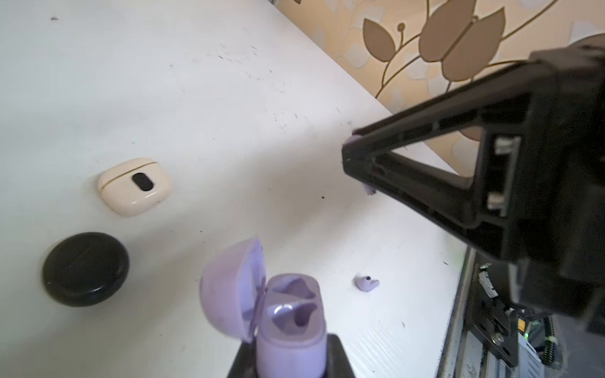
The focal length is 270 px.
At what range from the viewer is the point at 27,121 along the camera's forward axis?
23.5 cm

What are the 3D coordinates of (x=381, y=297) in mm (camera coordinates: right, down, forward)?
(87, 113, 302)

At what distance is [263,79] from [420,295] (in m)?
0.39

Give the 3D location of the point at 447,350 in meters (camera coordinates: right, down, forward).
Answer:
(0.160, 0.168, 0.302)

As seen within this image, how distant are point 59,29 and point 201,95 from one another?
175 millimetres

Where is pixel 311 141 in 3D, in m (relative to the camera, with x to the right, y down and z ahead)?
(0.012, -0.068, 0.421)

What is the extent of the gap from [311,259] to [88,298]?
0.626ft

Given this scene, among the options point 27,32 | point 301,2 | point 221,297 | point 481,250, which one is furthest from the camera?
point 301,2

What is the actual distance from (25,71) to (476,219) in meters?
0.40

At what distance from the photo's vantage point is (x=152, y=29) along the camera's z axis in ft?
1.34

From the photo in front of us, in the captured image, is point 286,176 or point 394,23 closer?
point 286,176

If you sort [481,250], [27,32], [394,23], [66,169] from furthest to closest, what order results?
[394,23] → [27,32] → [66,169] → [481,250]

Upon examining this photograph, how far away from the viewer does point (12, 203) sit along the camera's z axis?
192 mm

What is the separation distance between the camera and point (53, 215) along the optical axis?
20.1 centimetres

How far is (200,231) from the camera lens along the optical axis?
0.815 feet

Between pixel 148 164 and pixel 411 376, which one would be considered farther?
pixel 411 376

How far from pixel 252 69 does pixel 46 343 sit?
1.413 ft

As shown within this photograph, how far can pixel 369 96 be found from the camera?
0.64 meters

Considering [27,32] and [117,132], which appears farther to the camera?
[27,32]

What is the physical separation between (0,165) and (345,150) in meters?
0.27

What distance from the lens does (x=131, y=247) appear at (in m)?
0.21

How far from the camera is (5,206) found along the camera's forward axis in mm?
190

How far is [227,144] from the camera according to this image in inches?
13.14
